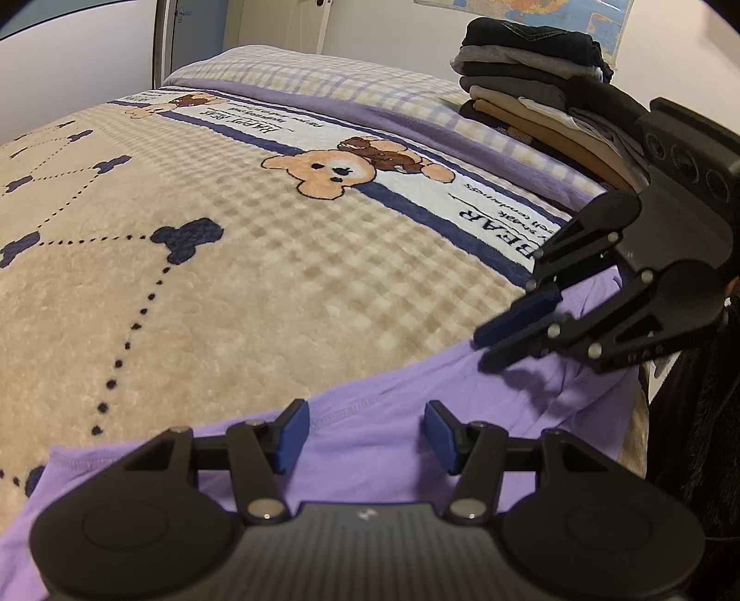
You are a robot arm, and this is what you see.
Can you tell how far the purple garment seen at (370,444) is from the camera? 15.5 centimetres
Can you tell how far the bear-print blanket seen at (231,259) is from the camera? 24.0 centimetres
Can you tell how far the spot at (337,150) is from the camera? 42.3 centimetres
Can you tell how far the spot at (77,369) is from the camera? 14.9 centimetres
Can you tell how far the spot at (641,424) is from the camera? 20.9 centimetres
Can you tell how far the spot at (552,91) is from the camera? 38.0 centimetres
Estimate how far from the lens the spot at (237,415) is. 16.0 centimetres
